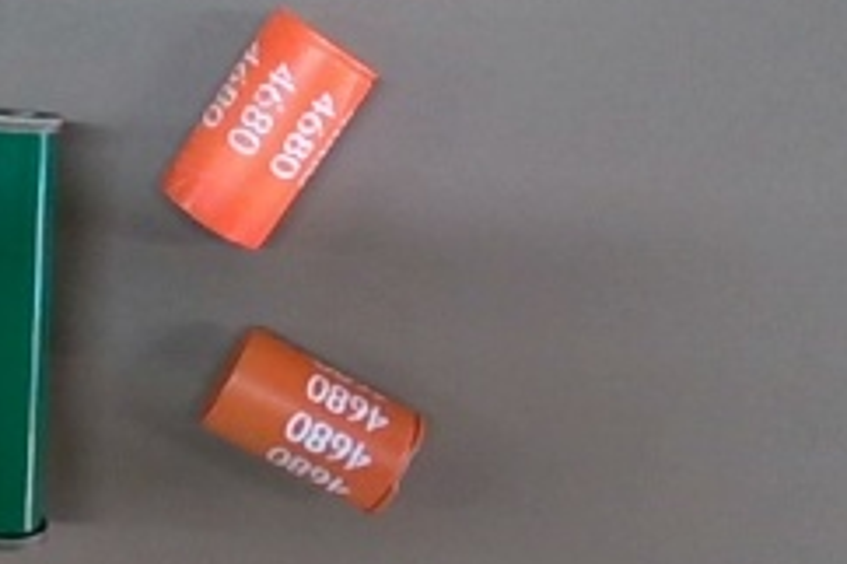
Q: To grab the orange cylinder at 295,411, should the gripper move toward the right or left side of the image?
A: Left
Q: Which half of the photo would you search to find the orange cylinder at 295,411, left or right?
A: Left
